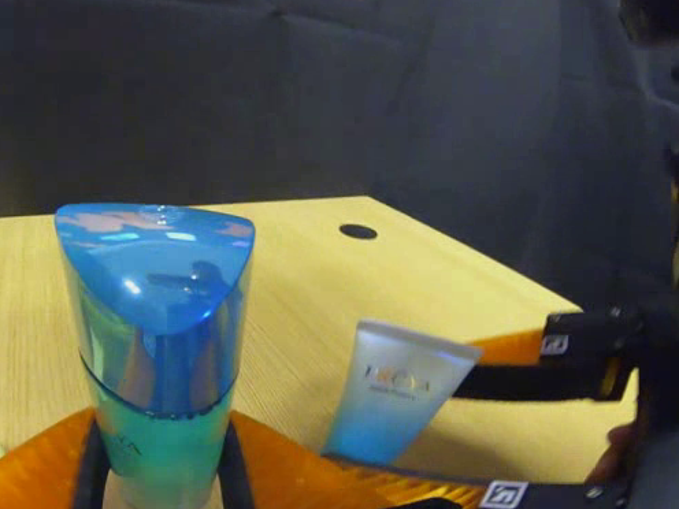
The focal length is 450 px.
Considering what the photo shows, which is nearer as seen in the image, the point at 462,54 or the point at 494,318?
the point at 494,318

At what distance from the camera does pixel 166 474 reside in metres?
0.10

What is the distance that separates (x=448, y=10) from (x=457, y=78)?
0.503 ft

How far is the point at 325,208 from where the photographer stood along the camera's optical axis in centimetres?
70.0

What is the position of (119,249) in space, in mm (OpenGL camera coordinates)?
(-43, 1, -78)

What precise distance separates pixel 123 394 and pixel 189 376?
1.7 centimetres

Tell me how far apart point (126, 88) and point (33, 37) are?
138 mm

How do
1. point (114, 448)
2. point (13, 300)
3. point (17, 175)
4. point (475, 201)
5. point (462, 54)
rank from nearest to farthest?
point (114, 448)
point (13, 300)
point (17, 175)
point (462, 54)
point (475, 201)

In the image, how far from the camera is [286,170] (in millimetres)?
661

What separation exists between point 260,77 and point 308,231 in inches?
9.75

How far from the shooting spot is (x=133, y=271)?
7.5 cm

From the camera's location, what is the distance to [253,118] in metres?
0.57

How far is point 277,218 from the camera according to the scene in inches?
24.51

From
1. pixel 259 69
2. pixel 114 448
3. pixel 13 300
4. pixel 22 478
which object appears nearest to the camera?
pixel 22 478

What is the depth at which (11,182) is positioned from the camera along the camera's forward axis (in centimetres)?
42.3

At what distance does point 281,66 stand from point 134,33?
208mm

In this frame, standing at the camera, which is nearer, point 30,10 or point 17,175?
point 30,10

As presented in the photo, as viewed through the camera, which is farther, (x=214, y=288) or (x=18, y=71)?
(x=18, y=71)

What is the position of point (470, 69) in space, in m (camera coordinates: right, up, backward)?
(0.298, 0.397, -0.795)

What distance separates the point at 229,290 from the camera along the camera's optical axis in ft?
0.26

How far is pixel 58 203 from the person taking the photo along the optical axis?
48.0 centimetres

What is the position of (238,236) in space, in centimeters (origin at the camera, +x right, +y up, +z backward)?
(-2.1, 0.4, -9.1)

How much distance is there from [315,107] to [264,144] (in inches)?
4.07
